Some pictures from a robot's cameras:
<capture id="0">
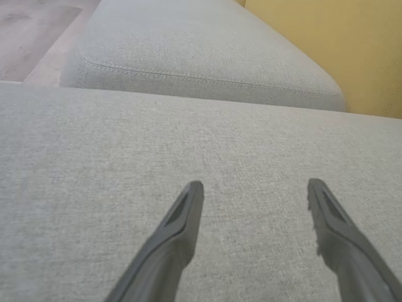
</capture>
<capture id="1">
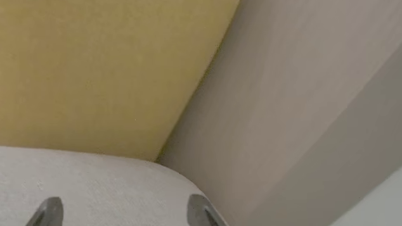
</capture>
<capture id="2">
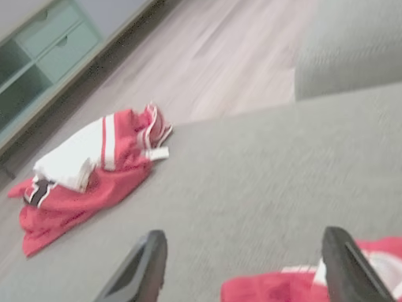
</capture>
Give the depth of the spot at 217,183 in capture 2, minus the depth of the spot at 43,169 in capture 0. 0.159 m.
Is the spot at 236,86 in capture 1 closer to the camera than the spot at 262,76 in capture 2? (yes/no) Yes.
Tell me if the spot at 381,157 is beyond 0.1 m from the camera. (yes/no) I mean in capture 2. Yes.
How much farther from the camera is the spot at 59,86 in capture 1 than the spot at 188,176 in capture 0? 0.174 m.
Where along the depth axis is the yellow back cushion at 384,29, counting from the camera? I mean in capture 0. 0.501 m.
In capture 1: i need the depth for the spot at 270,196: 0.402 m.
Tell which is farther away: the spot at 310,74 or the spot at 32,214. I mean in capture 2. The spot at 310,74.
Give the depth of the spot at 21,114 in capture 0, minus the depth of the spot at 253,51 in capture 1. -0.229 m.
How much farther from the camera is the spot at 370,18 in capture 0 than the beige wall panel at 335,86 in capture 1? 0.169 m.
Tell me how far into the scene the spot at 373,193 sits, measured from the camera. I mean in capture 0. 0.184 m.
